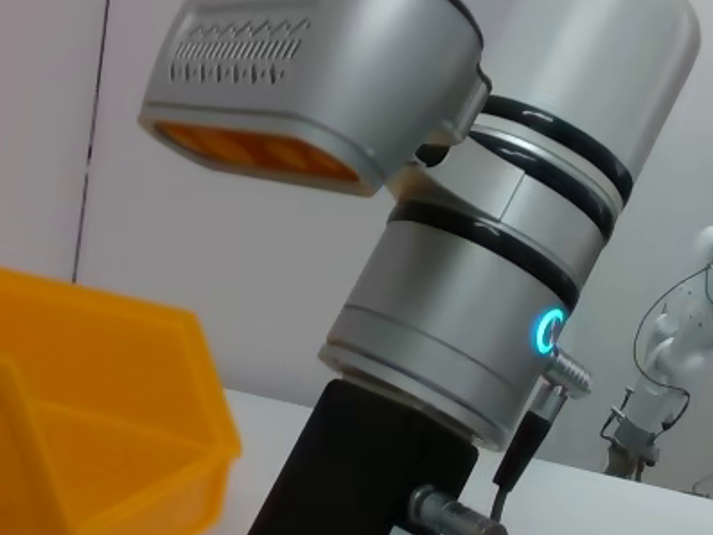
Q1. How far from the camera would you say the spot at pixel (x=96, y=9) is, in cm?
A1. roughly 84.1 centimeters

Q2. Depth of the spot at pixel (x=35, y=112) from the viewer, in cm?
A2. roughly 78.5 centimeters

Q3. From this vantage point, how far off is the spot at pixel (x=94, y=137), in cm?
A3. roughly 86.9 centimeters

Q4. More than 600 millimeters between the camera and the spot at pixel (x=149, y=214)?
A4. yes

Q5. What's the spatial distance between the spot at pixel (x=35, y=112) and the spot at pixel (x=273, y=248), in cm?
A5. roughly 20.0 centimeters

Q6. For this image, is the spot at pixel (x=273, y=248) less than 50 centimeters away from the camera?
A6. no

